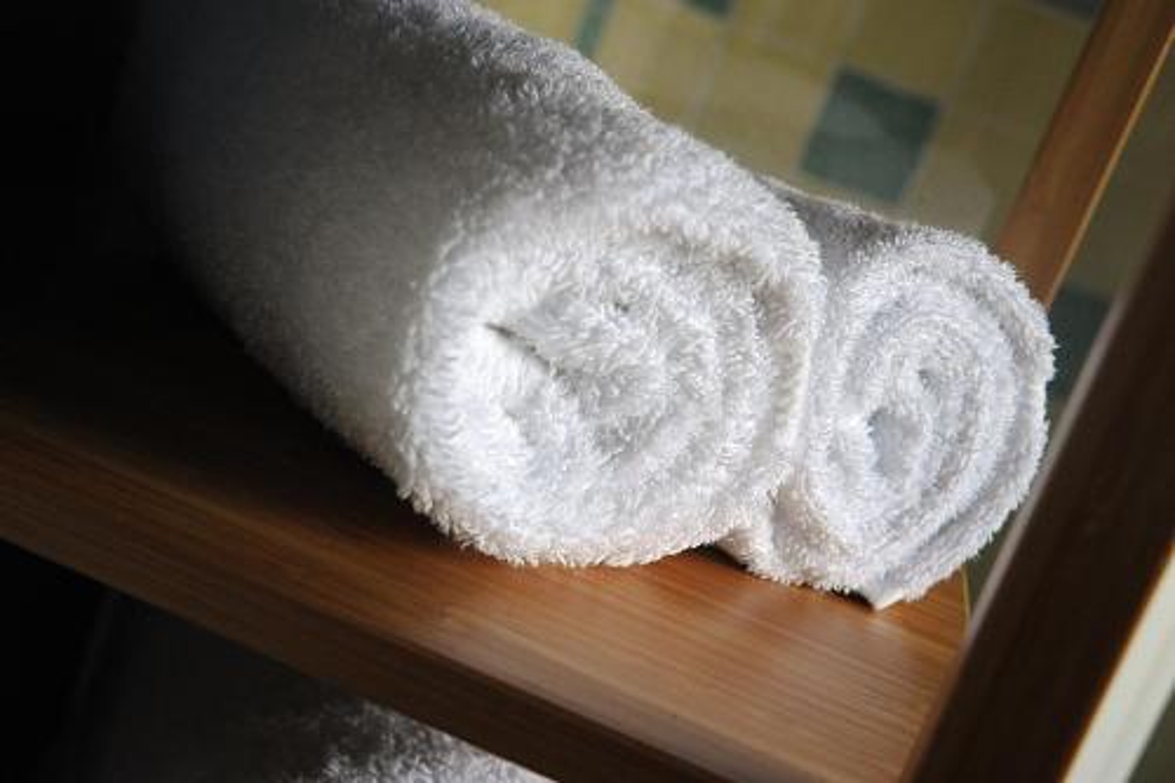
Query: Tell me the distance from the viewpoint to the rolled white towel at pixel <905, 410>.
1: 60 cm 2: 118 cm 3: 16 cm 4: 31 cm
Result: 1: 60 cm
